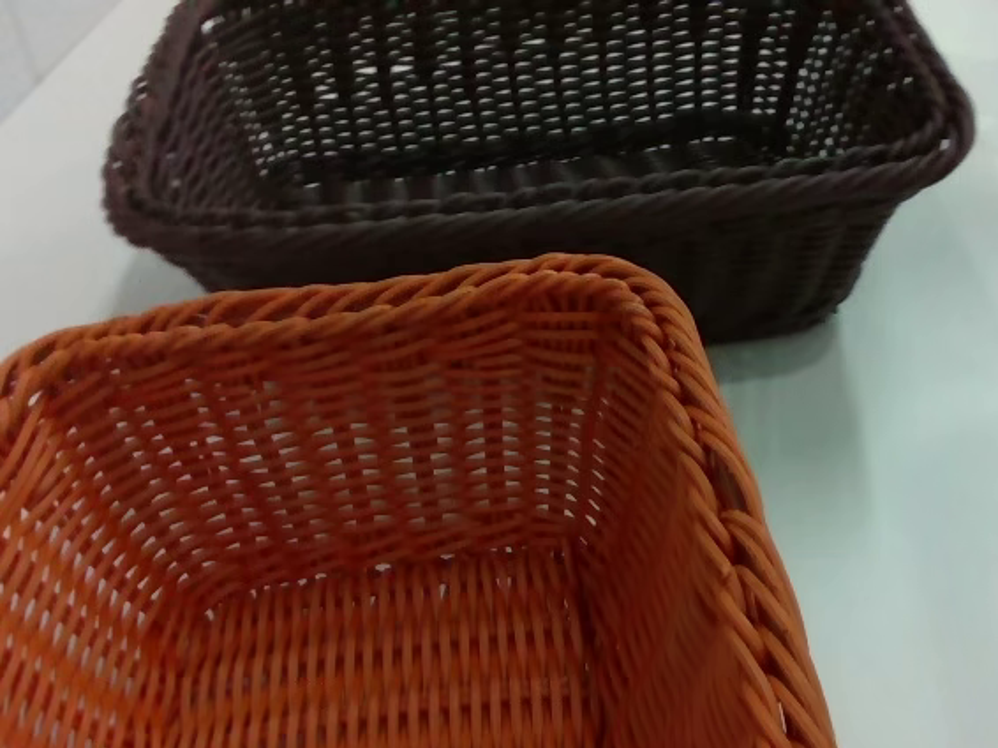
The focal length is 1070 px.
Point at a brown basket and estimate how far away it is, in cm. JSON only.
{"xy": [734, 145], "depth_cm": 50.7}
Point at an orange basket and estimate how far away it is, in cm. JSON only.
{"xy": [401, 560], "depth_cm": 35.4}
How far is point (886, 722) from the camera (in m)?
0.308
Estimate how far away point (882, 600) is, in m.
0.338
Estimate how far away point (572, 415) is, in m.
0.317
